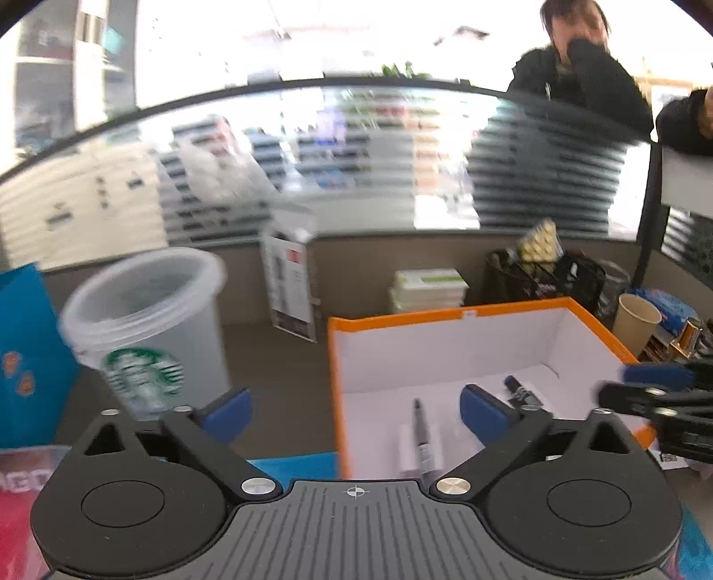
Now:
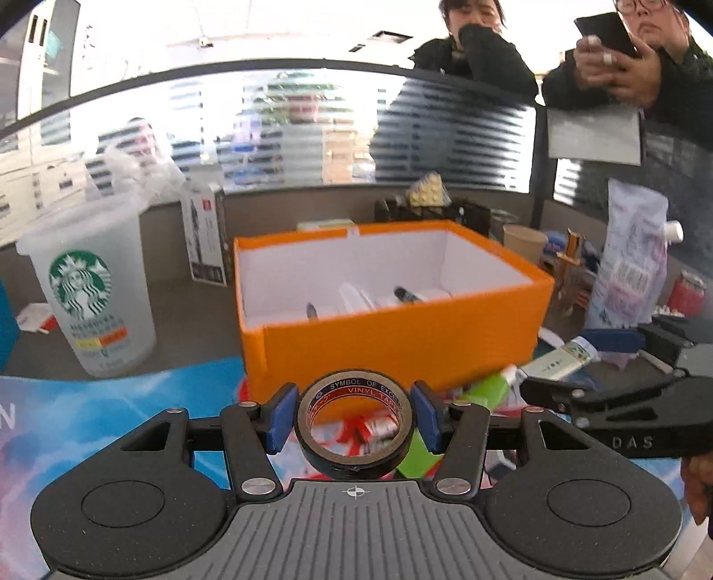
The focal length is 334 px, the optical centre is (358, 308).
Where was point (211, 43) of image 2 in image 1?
[287, 34]
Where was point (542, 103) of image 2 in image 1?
[656, 139]
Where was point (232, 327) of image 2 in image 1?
[323, 406]
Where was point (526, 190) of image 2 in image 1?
[634, 239]
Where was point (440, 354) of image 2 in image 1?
hidden
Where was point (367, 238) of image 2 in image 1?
[481, 319]
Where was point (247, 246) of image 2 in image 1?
[347, 328]
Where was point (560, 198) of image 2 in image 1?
[668, 251]
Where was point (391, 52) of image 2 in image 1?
[474, 48]
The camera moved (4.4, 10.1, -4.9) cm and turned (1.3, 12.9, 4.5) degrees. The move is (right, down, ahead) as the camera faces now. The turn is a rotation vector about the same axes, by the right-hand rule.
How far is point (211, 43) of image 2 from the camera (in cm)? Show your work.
In image 1: (287, 34)
Lens distortion: too large to triangulate
Depth: about 312.5 cm
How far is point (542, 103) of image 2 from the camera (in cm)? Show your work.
In image 1: (656, 139)
Lens distortion: too large to triangulate
Depth: about 56.4 cm
